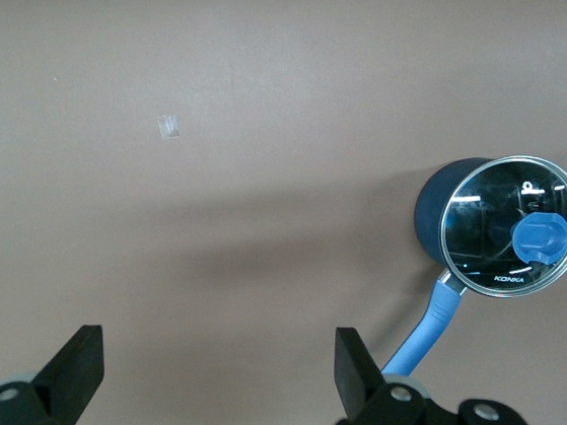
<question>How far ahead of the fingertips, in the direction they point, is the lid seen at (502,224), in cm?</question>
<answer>29.0 centimetres.</answer>
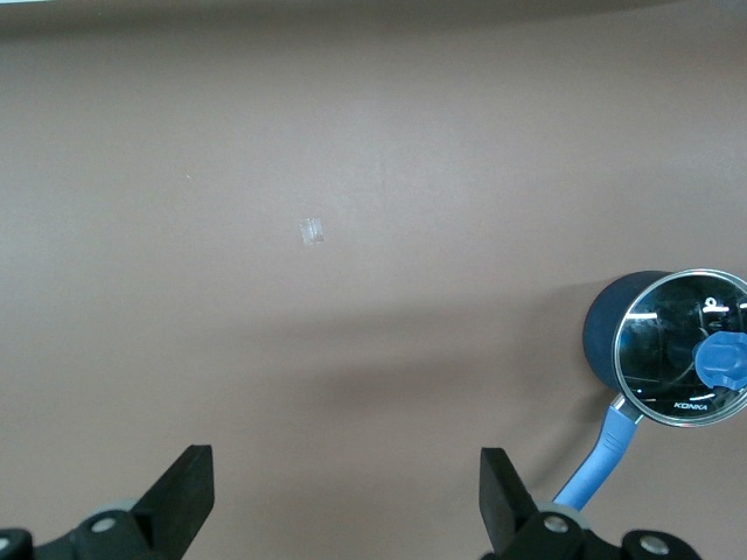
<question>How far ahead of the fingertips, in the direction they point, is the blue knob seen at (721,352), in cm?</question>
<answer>26.5 centimetres.</answer>
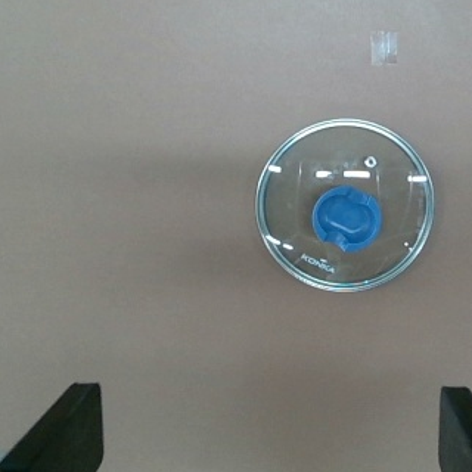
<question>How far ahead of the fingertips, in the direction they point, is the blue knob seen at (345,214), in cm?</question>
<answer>34.5 centimetres.</answer>
